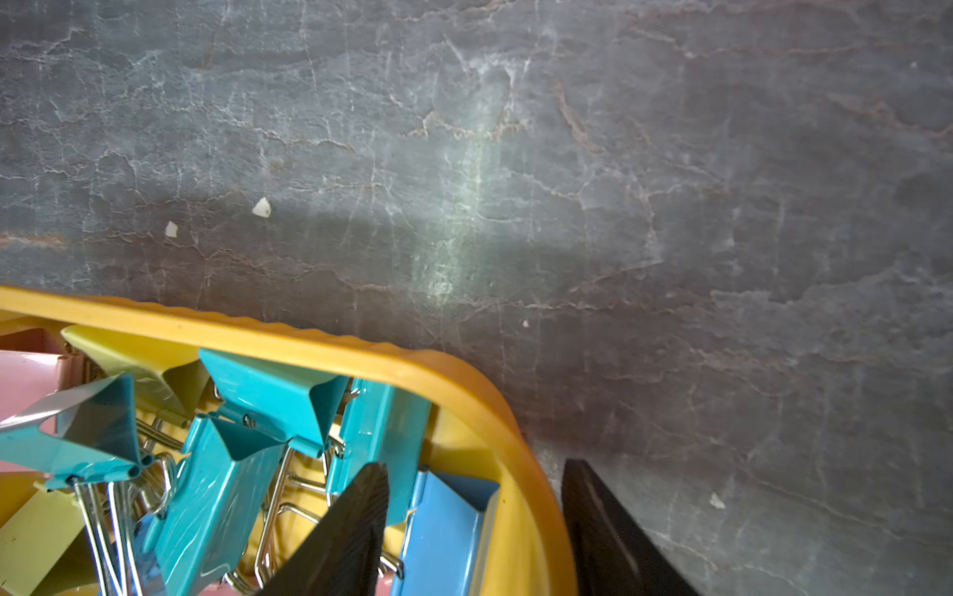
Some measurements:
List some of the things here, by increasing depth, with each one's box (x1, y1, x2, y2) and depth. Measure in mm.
blue binder clip: [327, 379, 430, 525]; 118 mm
blue binder clip: [143, 414, 285, 596]; 120 mm
blue binder clip: [391, 470, 499, 596]; 121 mm
blue binder clip: [199, 349, 348, 457]; 123 mm
yellow binder clip: [61, 325, 209, 427]; 135 mm

